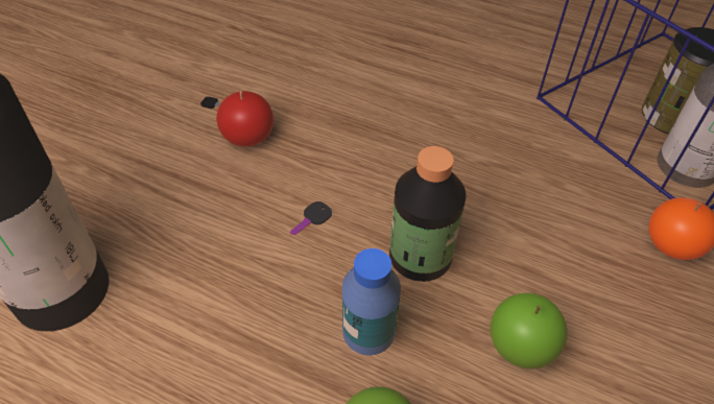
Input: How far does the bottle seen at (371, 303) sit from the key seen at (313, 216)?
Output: ~18.1 cm
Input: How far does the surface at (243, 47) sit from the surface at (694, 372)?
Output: ~65.6 cm
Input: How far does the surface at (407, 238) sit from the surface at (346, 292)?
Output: ~9.0 cm
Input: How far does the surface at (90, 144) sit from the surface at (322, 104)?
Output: ~27.8 cm
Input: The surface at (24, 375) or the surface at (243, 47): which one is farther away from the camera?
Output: The surface at (243, 47)
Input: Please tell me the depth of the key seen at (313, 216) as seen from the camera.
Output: ~65.8 cm
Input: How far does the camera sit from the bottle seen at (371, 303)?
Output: ~49.9 cm
